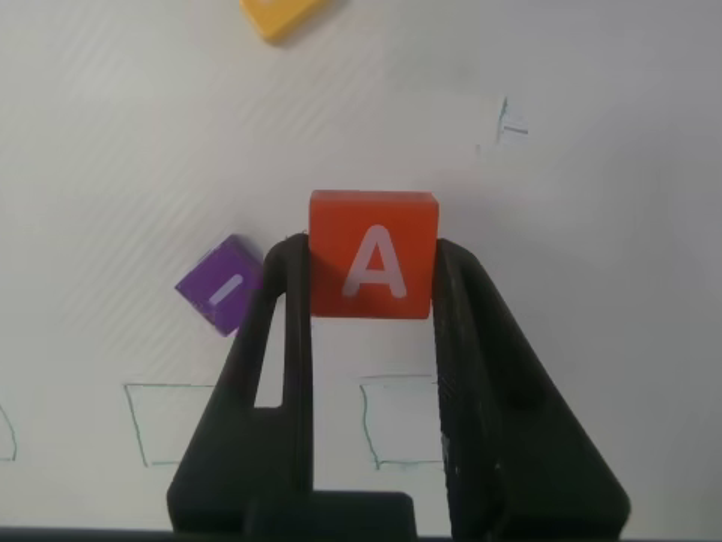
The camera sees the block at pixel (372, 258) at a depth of 118 mm.
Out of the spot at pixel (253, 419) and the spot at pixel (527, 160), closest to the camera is the spot at pixel (253, 419).
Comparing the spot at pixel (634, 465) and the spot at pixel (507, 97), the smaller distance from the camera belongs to the spot at pixel (507, 97).
